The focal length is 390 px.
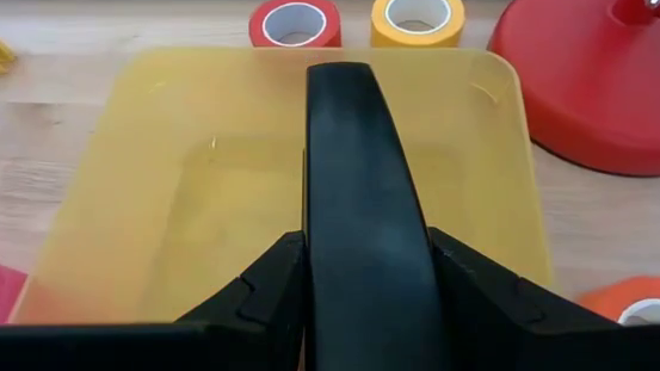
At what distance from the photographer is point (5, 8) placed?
12.43 inches

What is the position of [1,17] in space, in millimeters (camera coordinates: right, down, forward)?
(-272, -139, 311)

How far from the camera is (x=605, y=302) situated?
162 mm

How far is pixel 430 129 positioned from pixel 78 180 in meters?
0.17

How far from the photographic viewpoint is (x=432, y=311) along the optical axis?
0.07 m

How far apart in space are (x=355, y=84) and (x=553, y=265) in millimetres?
138

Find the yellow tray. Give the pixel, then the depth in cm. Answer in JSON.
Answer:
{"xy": [183, 201], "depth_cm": 22.0}

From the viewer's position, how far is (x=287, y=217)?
0.21 m

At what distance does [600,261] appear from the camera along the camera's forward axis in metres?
0.19

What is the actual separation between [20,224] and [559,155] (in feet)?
1.03

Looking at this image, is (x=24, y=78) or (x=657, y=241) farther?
(x=24, y=78)

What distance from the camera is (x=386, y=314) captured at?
0.07 metres

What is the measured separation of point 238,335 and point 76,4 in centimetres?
37.4

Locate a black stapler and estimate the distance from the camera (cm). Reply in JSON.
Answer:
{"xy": [347, 164], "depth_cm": 10.2}

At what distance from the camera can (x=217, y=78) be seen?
0.652 feet

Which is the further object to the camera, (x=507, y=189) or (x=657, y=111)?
(x=657, y=111)

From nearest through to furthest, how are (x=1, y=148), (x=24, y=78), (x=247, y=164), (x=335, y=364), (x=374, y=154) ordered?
1. (x=335, y=364)
2. (x=374, y=154)
3. (x=247, y=164)
4. (x=1, y=148)
5. (x=24, y=78)

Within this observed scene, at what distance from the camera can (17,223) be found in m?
0.22

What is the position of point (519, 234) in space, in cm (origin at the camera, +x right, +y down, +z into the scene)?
(7.9, 2.0, 16.1)
